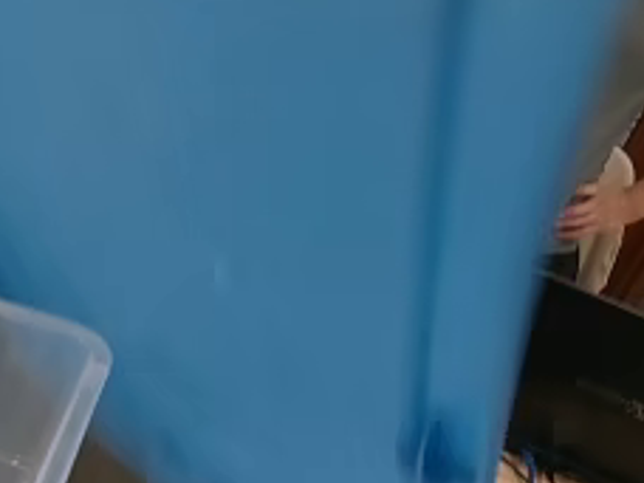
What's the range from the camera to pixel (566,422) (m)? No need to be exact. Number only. 1.02
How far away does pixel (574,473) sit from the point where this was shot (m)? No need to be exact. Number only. 1.06
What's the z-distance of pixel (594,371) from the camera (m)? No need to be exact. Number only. 0.97
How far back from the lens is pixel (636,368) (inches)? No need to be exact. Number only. 38
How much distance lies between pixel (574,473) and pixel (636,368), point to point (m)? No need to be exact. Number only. 0.18
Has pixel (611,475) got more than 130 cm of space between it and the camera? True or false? false
